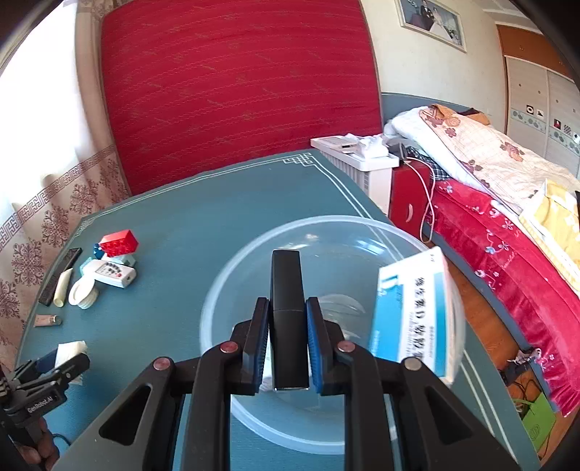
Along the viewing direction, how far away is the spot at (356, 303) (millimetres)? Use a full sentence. The distance between the lens and the spot at (356, 303) is 201 mm.
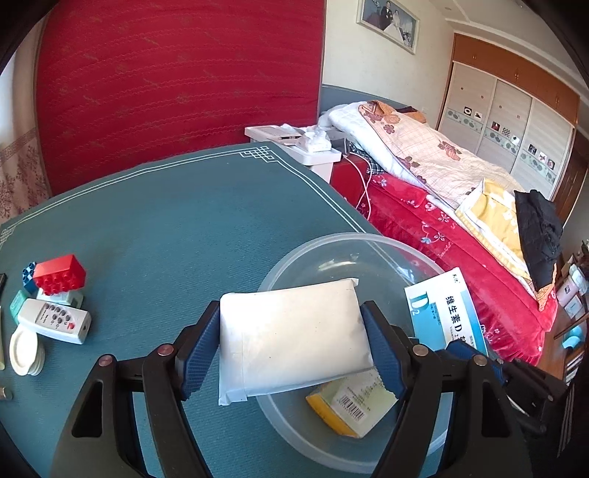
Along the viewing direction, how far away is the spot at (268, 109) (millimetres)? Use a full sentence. The distance between the lens and the spot at (268, 109) is 1158 mm.
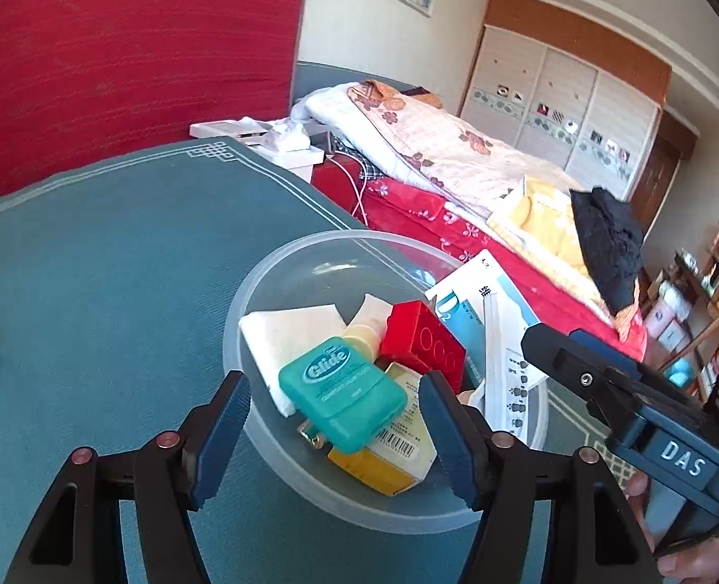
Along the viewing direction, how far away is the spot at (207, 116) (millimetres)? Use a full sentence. The distance between the lens and the spot at (207, 116) is 1042 mm.
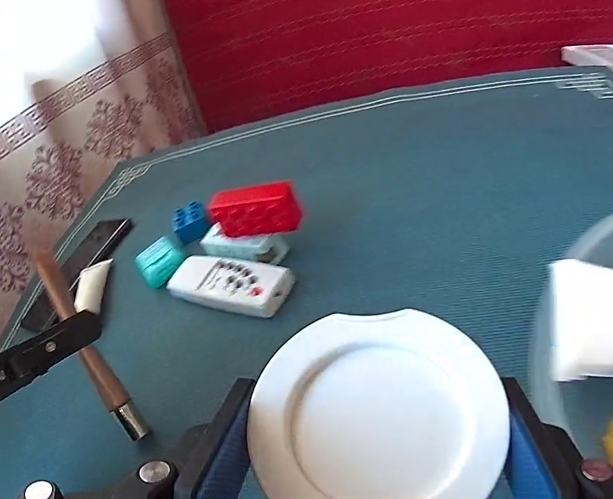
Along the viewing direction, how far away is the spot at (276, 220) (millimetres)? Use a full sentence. The distance between the lens and the spot at (276, 220) is 304 mm.
